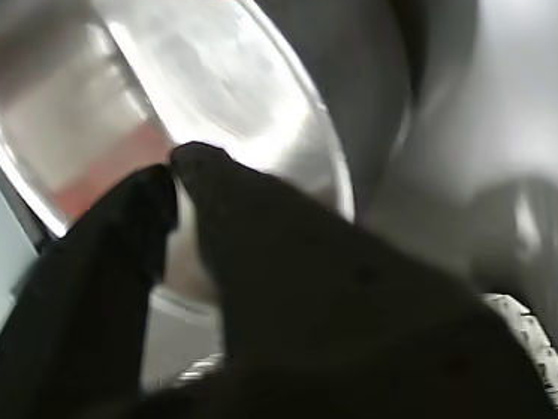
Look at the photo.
<question>Depth of pixel x=458, y=207 from the viewer, in centimetres?</question>
<answer>32.1</answer>
<question>Depth check: which is nearer the camera, pixel x=500, y=105 or pixel x=528, y=300?</question>
<answer>pixel x=500, y=105</answer>
<question>Less than 10 centimeters from the camera: is that where pixel x=536, y=255 is?</question>
<answer>nope</answer>
<question>Can you measure pixel x=500, y=105 to pixel x=528, y=300, in centimetres?</question>
<answer>11.6</answer>
